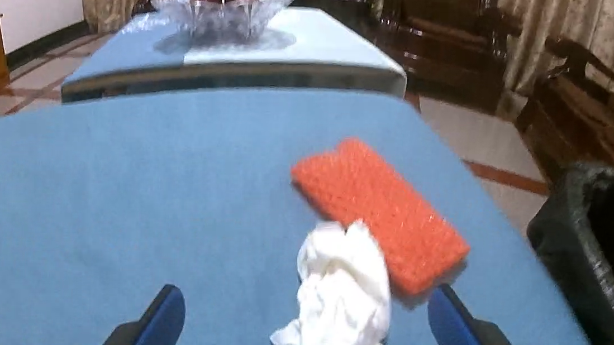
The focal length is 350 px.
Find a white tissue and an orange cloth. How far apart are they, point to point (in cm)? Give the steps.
White tissue: at (338, 334), depth ≈ 13.0 cm
Orange cloth: at (350, 185), depth ≈ 23.2 cm
Offset across the image ≈ 6.6 cm
Depth offset = 23.2 - 13.0 = 10.2 cm
Total distance = √(offset across the image² + depth offset²) = √(6.6² + 10.2²) = 12.1 cm
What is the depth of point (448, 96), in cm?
183.7
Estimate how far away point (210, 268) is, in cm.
19.8
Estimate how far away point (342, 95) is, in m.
0.410
